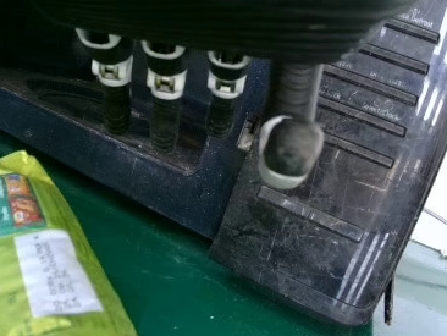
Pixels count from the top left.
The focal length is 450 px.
Between the biscuit packet @ (46, 299) and the point at (347, 150), the greater distance from the camera belongs to the point at (347, 150).
Between the point at (30, 181) and the point at (366, 134), the greater distance from the camera belongs to the point at (366, 134).
In camera coordinates, the point at (389, 113) has a depth of 23 centimetres.
From the lens, the point at (385, 127) is about 24 centimetres away.
The depth at the point at (156, 278) is 25 centimetres.
The 3D distance between the biscuit packet @ (46, 299) and the point at (156, 278) comes to 15 centimetres.
